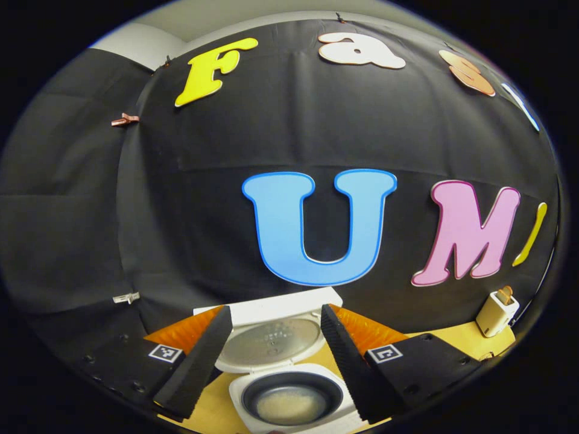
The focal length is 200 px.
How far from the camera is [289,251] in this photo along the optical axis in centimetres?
43.5

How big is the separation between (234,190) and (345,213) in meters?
0.252

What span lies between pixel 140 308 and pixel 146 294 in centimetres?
7.3

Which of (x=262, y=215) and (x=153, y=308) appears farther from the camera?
(x=153, y=308)

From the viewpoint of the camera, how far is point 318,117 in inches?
13.75

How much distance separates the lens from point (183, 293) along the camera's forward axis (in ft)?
1.813

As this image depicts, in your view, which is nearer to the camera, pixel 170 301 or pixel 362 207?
pixel 362 207

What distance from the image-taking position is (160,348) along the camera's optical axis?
56 millimetres

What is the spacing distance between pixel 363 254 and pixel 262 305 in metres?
0.265

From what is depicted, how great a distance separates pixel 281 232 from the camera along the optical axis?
1.400ft

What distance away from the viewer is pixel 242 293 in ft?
1.717

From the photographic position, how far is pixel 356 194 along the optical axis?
0.365 m

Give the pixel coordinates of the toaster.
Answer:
[495, 312]

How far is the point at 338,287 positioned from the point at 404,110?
48.9 cm

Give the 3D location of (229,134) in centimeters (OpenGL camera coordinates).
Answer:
(-13.8, 22.3, -40.1)

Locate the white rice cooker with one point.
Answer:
(291, 398)

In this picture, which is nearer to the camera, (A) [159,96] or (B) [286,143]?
(B) [286,143]

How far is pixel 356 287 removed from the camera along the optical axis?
1.405ft

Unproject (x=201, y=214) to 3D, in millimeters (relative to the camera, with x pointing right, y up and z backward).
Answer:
(-232, 8, -471)
